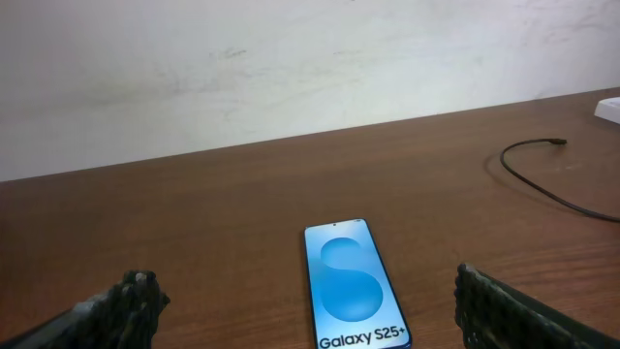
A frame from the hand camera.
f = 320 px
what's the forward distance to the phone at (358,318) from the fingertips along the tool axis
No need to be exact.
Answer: Looking down the gripper's axis, the fingertips are behind the phone by 0.12 m.
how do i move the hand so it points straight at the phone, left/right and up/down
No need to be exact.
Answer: The in-plane displacement between the gripper axis and the phone amounts to 0.04 m right and 0.16 m down.
